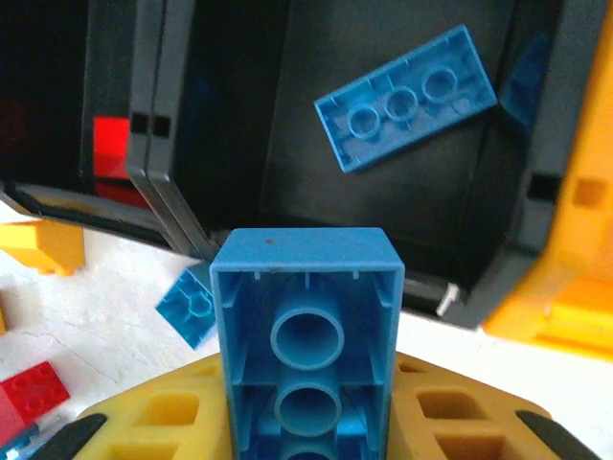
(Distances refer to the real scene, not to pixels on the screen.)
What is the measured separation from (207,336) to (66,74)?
16.5 centimetres

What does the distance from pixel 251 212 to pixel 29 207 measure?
0.120 meters

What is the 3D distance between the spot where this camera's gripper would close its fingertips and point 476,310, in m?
0.071

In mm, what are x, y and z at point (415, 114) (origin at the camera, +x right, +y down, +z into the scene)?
(46, -47, 152)

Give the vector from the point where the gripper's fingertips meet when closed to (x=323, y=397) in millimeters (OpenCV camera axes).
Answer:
(3, -2, -19)

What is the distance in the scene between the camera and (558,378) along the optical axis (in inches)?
6.64

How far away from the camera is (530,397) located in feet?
0.568

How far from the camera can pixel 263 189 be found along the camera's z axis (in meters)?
0.195

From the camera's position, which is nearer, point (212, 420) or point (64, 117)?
point (212, 420)

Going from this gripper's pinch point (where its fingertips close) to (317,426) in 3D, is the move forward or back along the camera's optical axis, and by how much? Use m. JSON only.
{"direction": "back", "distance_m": 0.022}

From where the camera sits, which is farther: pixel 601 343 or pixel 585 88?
pixel 601 343

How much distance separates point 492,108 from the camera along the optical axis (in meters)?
0.155

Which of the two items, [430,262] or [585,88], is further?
[430,262]

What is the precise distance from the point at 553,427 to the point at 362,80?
5.19 inches

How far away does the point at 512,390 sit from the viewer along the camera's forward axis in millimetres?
175

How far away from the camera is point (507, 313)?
12.5cm

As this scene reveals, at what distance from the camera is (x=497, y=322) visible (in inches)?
5.22

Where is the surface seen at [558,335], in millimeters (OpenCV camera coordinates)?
(92, 38, 134)

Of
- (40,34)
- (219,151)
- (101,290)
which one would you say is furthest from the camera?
(101,290)

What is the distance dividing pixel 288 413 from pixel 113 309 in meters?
0.203

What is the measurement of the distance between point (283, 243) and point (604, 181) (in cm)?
7.9

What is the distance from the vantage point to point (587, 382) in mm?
165

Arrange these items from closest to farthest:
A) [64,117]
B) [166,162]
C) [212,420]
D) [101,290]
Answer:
[212,420] < [166,162] < [64,117] < [101,290]

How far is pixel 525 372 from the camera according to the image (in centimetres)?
17.2

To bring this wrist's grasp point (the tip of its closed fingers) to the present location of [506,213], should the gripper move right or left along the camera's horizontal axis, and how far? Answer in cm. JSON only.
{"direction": "right", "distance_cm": 5.5}

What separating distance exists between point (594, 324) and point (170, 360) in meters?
0.212

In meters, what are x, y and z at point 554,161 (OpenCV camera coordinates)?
(0.062, -0.017, 0.092)
